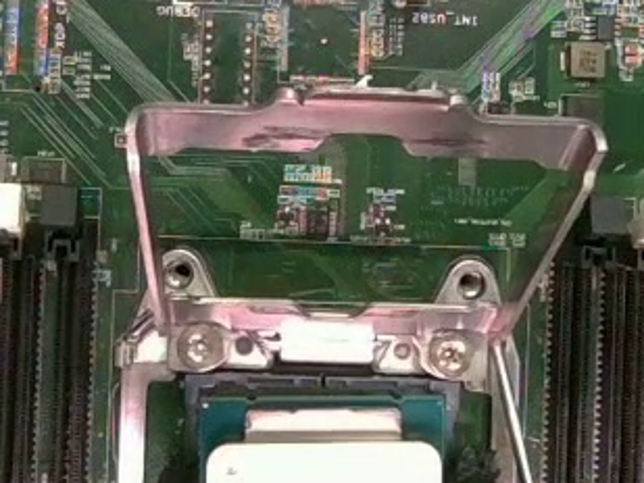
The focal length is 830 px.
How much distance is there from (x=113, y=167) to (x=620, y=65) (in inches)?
3.99

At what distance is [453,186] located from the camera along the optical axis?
0.533 ft

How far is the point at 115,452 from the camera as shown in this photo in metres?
0.159

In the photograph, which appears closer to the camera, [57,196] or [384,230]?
[57,196]

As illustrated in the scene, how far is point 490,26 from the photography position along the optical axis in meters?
0.160

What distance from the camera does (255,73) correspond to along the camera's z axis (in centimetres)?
15.8

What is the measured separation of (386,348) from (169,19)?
75 mm

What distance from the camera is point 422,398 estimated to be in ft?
0.522

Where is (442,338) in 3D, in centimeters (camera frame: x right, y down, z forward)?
(2.2, 1.7, 15.4)

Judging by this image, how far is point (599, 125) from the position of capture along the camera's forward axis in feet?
0.532

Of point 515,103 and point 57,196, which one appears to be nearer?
point 57,196

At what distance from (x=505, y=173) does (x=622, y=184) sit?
2.3cm

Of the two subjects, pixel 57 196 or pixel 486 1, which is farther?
pixel 486 1

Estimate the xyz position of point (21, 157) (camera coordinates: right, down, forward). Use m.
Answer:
(-0.058, -0.016, 0.155)

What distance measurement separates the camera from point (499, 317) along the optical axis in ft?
0.488

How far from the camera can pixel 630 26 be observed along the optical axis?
0.534ft
